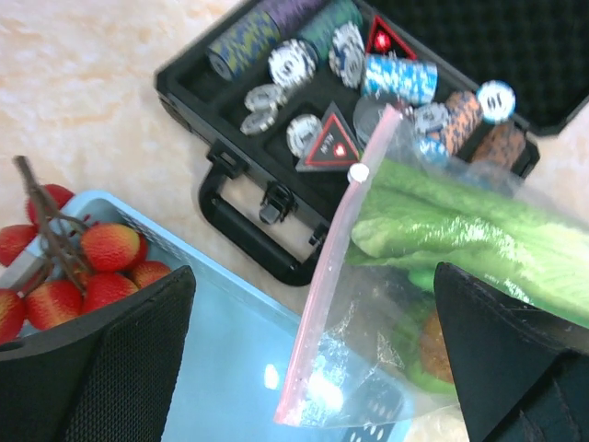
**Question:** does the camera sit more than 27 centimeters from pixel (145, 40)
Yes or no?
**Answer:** yes

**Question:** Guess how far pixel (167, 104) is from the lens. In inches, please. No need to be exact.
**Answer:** 15 inches

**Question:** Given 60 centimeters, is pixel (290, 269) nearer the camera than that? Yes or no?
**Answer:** yes

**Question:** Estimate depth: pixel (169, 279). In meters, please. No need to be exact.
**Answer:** 0.13 meters

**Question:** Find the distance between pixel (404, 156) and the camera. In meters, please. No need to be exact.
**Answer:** 0.35 meters

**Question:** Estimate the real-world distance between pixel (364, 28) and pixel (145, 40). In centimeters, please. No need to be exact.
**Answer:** 24 centimeters

